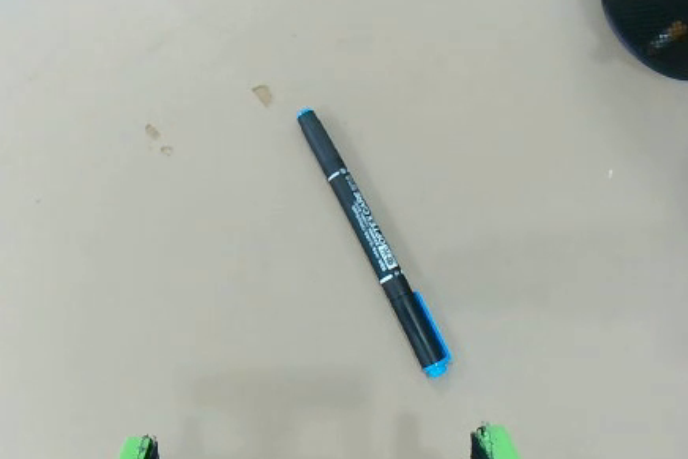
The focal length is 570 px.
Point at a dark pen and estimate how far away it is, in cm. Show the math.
Location: (428, 344)
Edges: (309, 109), (442, 372)
Size in pixels = sqrt((442 - 309)**2 + (372 - 109)**2) = 295 px
Real size ~ 13.1 cm
Distance = focal length * real size / size in pixels = 570 * 13.1 / 295 = 25.3 cm
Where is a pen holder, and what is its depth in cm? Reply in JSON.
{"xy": [680, 2], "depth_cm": 18.7}
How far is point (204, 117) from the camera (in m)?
0.27
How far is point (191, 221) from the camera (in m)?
0.26
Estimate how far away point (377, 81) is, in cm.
25.8
